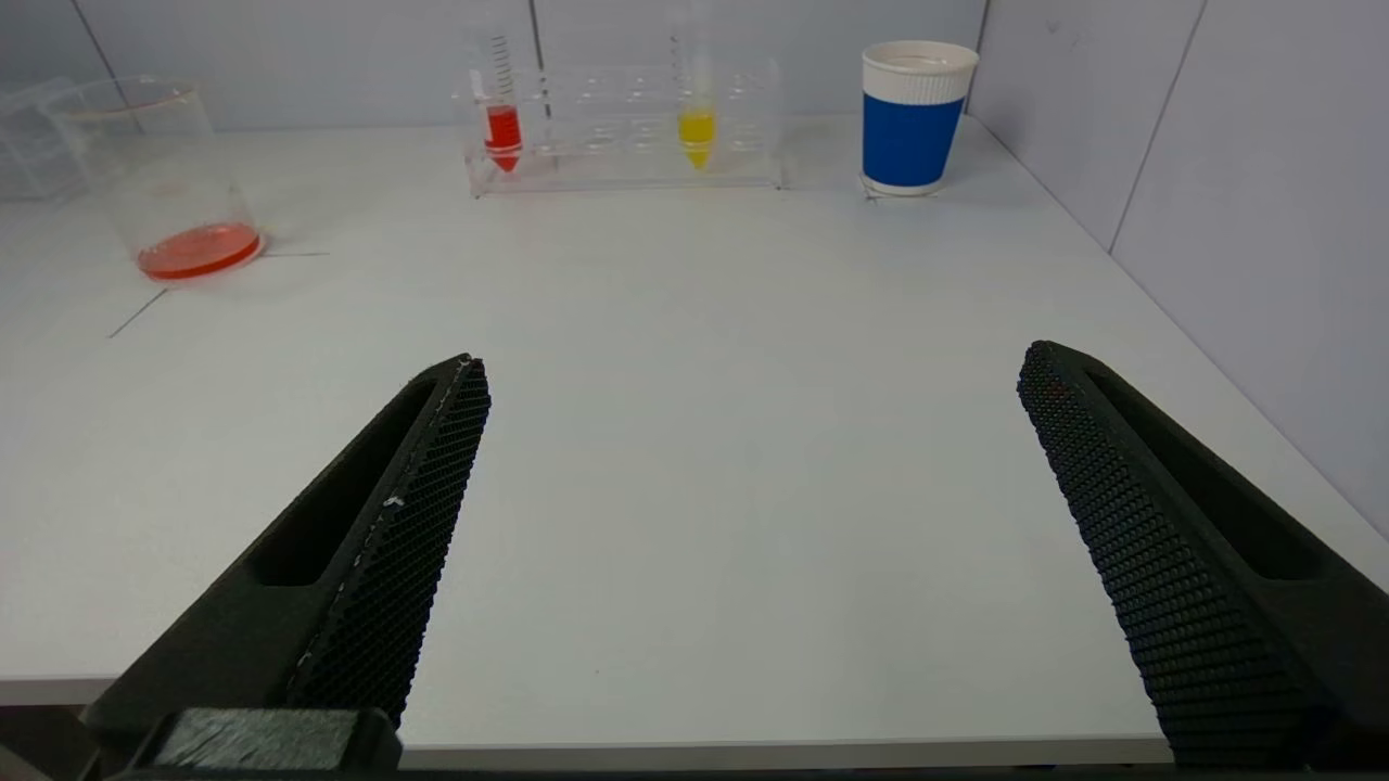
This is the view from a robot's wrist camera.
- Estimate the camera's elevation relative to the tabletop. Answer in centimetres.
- approx. 21.4 cm
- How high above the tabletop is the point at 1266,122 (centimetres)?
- approx. 10.7 cm
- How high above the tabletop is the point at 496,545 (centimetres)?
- approx. 0.0 cm
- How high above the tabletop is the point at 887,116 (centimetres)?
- approx. 5.9 cm
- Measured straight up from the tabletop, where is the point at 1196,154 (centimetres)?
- approx. 7.9 cm
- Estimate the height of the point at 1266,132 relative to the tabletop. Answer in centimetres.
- approx. 10.3 cm
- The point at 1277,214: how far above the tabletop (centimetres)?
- approx. 7.6 cm
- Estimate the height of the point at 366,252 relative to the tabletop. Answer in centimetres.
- approx. 0.0 cm
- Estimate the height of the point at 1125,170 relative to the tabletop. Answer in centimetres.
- approx. 4.9 cm
